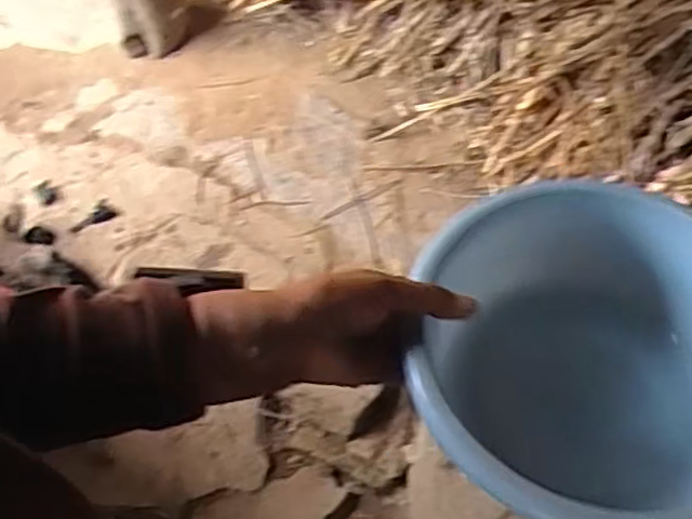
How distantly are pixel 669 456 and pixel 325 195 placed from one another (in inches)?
42.84

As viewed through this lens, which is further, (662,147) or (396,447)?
(396,447)

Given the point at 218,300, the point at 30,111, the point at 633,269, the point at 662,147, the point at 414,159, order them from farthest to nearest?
1. the point at 30,111
2. the point at 414,159
3. the point at 662,147
4. the point at 633,269
5. the point at 218,300

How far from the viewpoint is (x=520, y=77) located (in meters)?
1.477

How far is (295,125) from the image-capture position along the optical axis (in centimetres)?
160.8

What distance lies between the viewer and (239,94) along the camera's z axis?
5.459ft

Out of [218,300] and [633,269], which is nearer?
[218,300]

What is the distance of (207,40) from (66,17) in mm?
372

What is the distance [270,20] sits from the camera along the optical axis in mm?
1754

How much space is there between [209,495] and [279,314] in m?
0.987

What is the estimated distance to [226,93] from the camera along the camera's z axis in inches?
65.51

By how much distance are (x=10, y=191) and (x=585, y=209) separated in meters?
1.392

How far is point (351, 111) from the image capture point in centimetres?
163.6

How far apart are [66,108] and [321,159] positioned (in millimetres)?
624

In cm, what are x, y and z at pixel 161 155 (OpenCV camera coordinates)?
(-39.3, -22.4, 159.9)

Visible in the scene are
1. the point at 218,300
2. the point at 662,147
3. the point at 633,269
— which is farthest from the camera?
the point at 662,147

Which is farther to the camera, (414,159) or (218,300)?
(414,159)

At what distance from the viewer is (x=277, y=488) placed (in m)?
1.309

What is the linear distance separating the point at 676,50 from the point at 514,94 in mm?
420

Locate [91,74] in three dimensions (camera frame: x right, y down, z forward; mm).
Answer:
(-590, -431, 1748)

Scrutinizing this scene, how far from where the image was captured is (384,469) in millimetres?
1278

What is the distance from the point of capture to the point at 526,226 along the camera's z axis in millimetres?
524

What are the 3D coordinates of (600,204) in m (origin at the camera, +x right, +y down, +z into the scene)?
(0.177, -0.038, 0.497)
